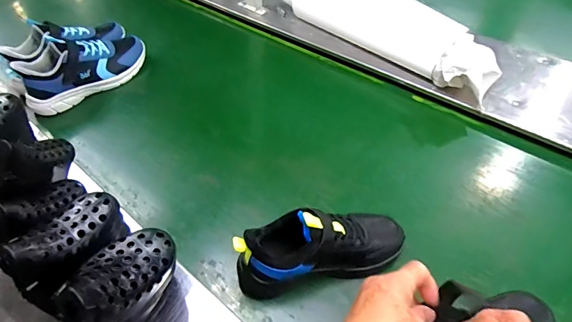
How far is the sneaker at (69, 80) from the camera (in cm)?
86.0
